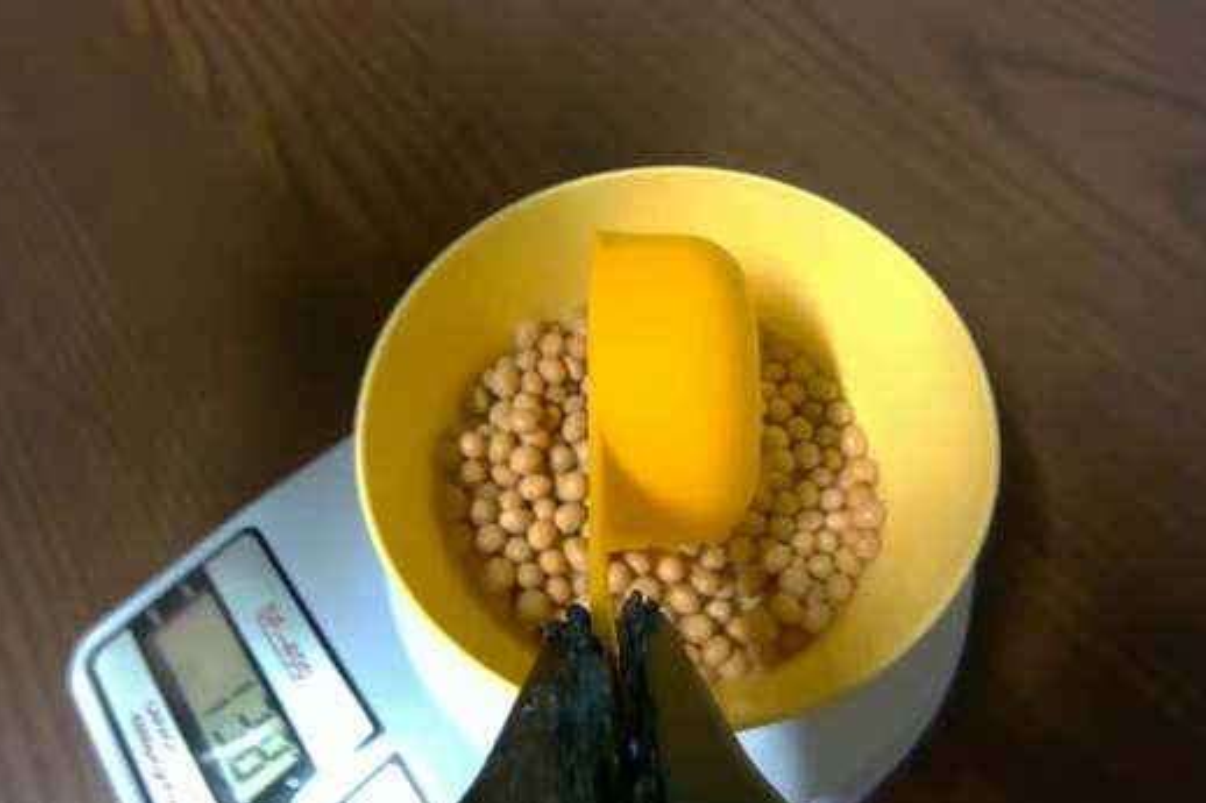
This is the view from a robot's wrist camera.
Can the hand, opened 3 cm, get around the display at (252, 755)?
yes
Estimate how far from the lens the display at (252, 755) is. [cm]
I'd say 17.8 cm.
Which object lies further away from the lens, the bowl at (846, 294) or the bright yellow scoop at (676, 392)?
The bowl is more distant.
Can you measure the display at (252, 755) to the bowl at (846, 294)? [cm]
I get 17.3 cm.
